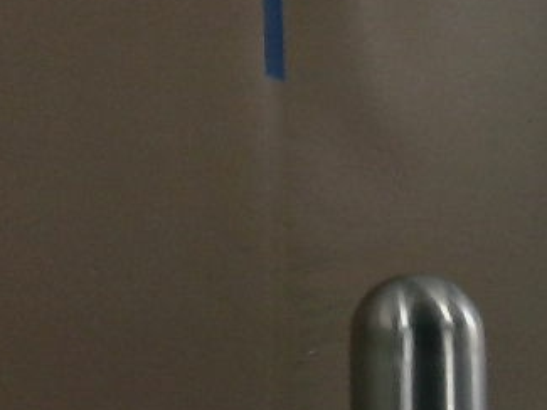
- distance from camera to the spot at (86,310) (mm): 331
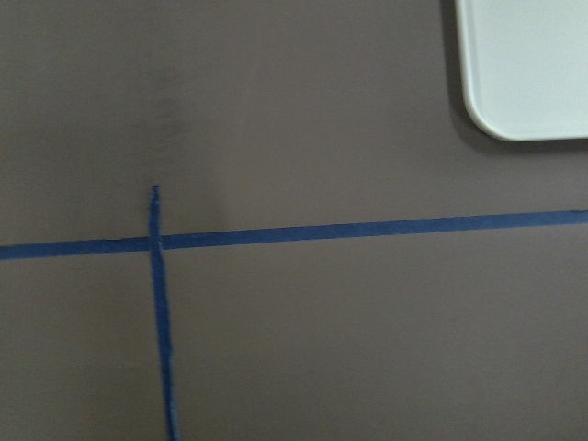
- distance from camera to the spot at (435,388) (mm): 303
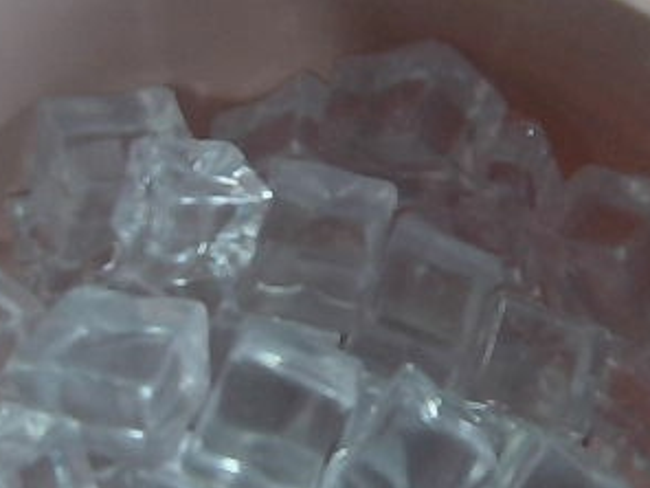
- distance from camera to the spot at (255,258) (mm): 171
